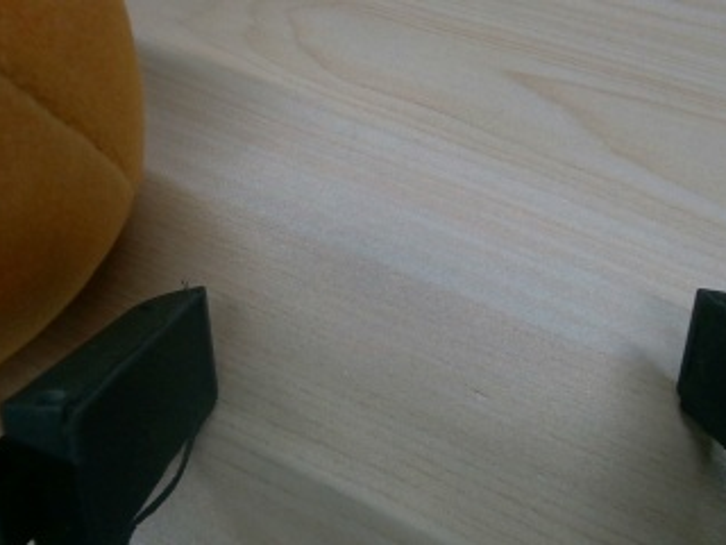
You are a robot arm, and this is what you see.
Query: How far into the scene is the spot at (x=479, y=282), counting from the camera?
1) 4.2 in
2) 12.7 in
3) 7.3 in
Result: 1)
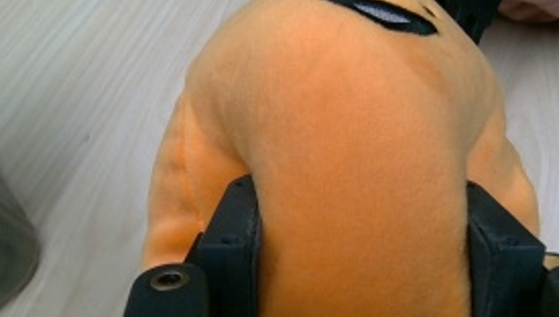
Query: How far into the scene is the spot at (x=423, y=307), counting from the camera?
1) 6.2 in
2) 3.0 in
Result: 2)
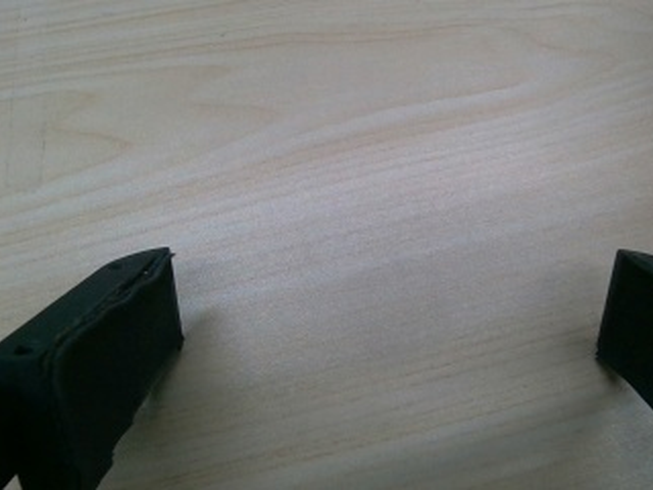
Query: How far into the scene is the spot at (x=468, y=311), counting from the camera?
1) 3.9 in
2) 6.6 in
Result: 1)
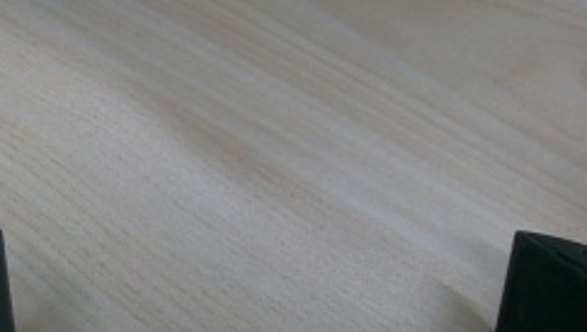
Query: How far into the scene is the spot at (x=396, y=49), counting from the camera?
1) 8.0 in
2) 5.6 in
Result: 2)
